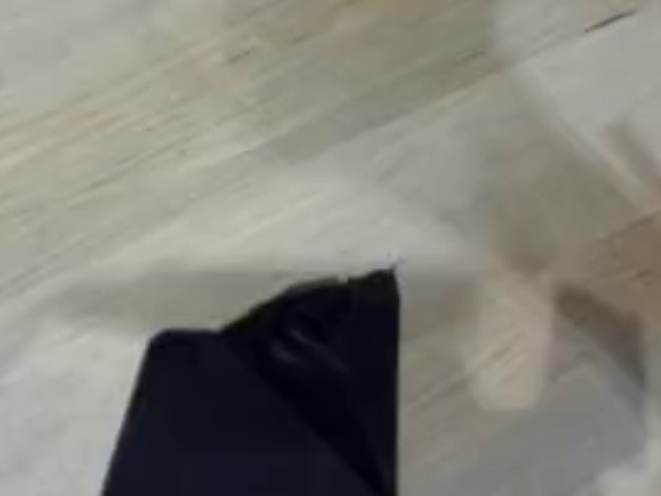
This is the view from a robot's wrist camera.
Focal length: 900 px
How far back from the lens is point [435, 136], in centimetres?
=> Looks like 40.7 centimetres.
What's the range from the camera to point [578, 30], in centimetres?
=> Looks like 42.0 centimetres.
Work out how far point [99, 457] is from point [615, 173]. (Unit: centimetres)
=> roughly 25.9 centimetres
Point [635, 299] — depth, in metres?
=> I'd say 0.403 metres.
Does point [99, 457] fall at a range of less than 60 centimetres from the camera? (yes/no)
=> Yes
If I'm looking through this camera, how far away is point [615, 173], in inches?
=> Depth: 16.2 inches.
